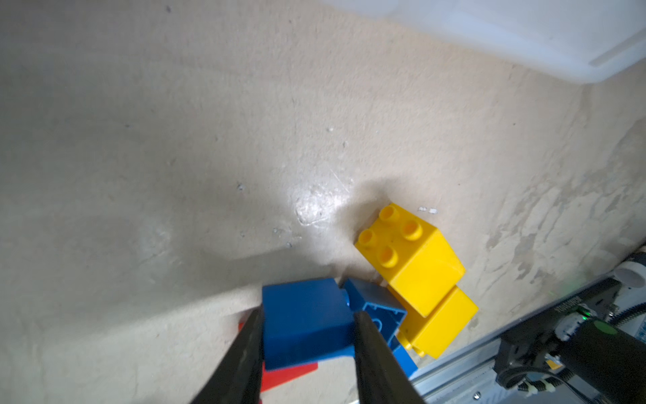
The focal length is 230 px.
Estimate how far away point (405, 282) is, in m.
0.103
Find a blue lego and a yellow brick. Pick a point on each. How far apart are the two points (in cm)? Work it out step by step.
Blue lego: at (308, 334), depth ≈ 8.6 cm
Yellow brick: at (404, 247), depth ≈ 10.5 cm
Offset in the image plane ≈ 5.2 cm
Depth offset = 10.5 - 8.6 = 1.9 cm
Distance = √(offset in the image plane² + depth offset²) = √(5.2² + 1.9²) = 5.5 cm
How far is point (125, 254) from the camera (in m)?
0.090
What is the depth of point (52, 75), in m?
0.068
